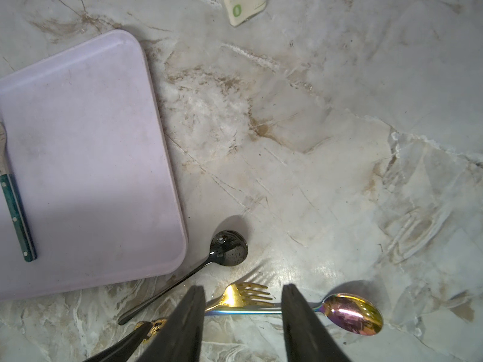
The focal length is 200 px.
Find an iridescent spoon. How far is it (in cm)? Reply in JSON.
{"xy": [349, 311], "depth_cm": 20.2}
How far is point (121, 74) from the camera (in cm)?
24.6
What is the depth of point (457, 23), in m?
0.188
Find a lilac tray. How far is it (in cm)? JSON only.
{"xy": [76, 108], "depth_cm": 25.9}
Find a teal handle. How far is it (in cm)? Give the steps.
Location: (7, 180)
Edges: (5, 174), (31, 260)
Span in the image = sqrt((31 - 5)^2 + (260 - 174)^2) = 90 px
Actual span ≈ 11.4 cm
Distance from the camera = focal length * actual span / span in the image = 200 * 11.4 / 90 = 25.3 cm
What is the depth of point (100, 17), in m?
0.251
